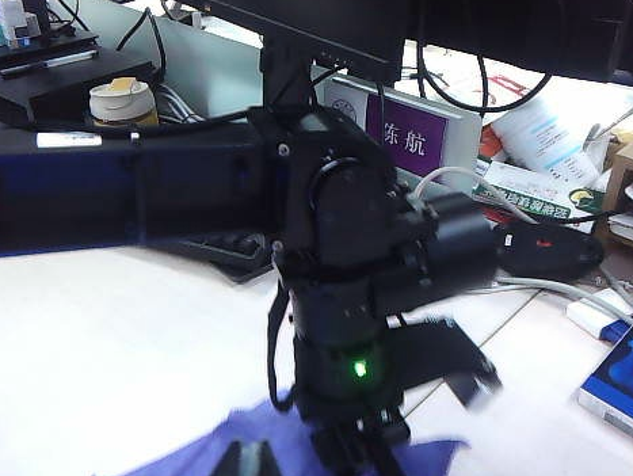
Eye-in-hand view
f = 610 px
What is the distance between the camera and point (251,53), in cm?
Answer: 85.9
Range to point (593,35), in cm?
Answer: 60.9
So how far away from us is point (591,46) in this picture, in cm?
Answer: 61.6
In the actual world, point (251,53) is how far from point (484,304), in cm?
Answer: 47.7
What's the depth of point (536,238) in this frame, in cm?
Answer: 65.5
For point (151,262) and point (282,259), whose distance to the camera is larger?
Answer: point (151,262)
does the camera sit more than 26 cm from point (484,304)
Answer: yes
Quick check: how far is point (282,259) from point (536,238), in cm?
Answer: 40.1
